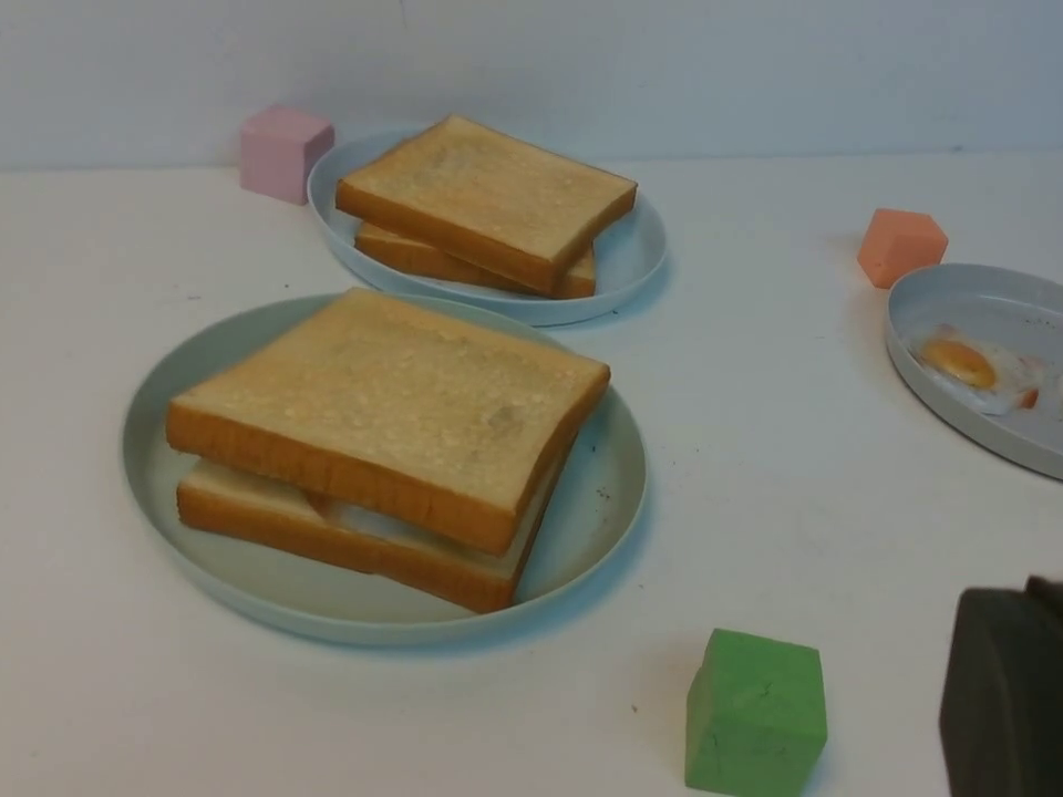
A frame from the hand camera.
If this image were displayed normally, would the pink block at (289, 136) show up on the left or right half? Answer: left
From the viewpoint of someone looking back toward the camera, is the pink block at (289, 136) on their left or right? Answer: right
